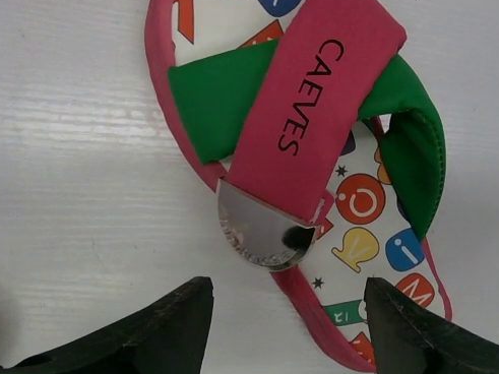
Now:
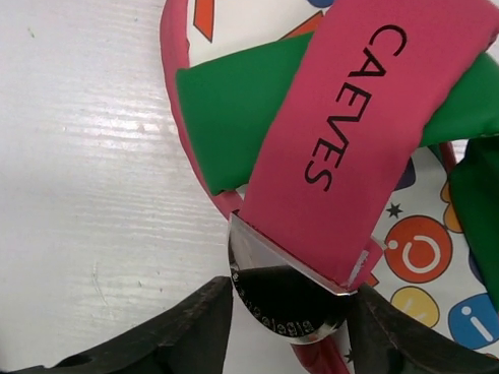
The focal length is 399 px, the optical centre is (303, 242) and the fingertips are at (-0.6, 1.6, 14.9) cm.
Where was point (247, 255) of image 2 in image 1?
[235, 209]
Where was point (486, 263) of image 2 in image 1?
[409, 205]
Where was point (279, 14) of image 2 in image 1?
[247, 23]
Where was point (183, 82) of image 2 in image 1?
[175, 78]
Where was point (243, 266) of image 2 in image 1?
[232, 218]
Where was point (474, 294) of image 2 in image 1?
[402, 229]
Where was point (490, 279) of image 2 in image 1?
[412, 217]
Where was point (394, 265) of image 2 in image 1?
[344, 212]
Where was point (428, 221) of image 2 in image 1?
[366, 177]
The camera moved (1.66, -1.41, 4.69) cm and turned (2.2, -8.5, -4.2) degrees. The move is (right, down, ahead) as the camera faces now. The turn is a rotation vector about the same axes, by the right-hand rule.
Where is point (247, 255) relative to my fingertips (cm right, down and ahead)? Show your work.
Same point in image 1: (235, 209)
Lens distortion: small
Without the rotation = (235, 209) rotated by (-2.2, 8.5, 4.2) degrees = (297, 222)
Disparity in x = 297 - 247 = 50 px
Pixels from centre = 297 - 303 = -6 px
Depth = (focal length * move right - pixels from centre * move ahead) / disparity = (399 * 1.66 - (-6) * 4.69) / 50 = (662.34 - (-28.14)) / 50 = 690.48 / 50 = 13.8 cm
Right of the camera = (x - centre x) * depth / focal length = (247 - 303) * 13.8 / 399 = -1.9 cm
Down from the camera = (y - centre y) * depth / focal length = (255 - 242) * 13.8 / 399 = 0.4 cm
Offset = (right, down, depth) - fingertips = (-1.9, 0.4, 13.8) - (-0.6, 1.6, 14.9) = (-1.3, -1.2, -1.1) cm
Between the fingers? maybe
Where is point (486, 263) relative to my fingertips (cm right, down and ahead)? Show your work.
Same point in image 1: (409, 205)
Lens distortion: small
Without the rotation = (409, 205) rotated by (-2.2, 8.5, 4.2) degrees = (477, 229)
Disparity in y = 229 - 263 = -34 px
Pixels from centre = 229 - 242 = -13 px
Depth = (focal length * move down - pixels from centre * move ahead) / disparity = (399 * (-1.41) - (-13) * 4.69) / (-34) = (-562.59 - (-60.97)) / (-34) = -501.62 / (-34) = 14.8 cm
Right of the camera = (x - centre x) * depth / focal length = (486 - 303) * 14.8 / 399 = 6.8 cm
Down from the camera = (y - centre y) * depth / focal length = (263 - 242) * 14.8 / 399 = 0.8 cm
Offset = (right, down, depth) - fingertips = (6.8, 0.8, 14.8) - (-0.6, 1.6, 14.9) = (7.4, -0.8, -0.1) cm
Between the fingers? no
